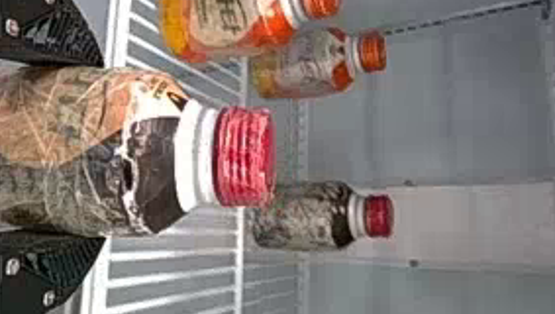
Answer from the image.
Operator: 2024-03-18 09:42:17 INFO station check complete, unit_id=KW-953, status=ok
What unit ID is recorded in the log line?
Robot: KW-953
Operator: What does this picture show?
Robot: It shows several capped drink bottles around white wire shelving, with one held between the dark jaws of a gripper.
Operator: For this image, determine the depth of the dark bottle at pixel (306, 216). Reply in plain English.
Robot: The depth is 15.0 in.
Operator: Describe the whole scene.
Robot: The view is turned sideways and looks into what seems to be a refrigerated cabinet with white wire racks and pale grey walls. A black gripper holds a dark bottle with a pinkish-red cap in the foreground. Behind it are another dark bottle with a similar cap and bottles of orange-coloured drink.
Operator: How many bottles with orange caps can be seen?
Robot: There are two bottles with orange caps.
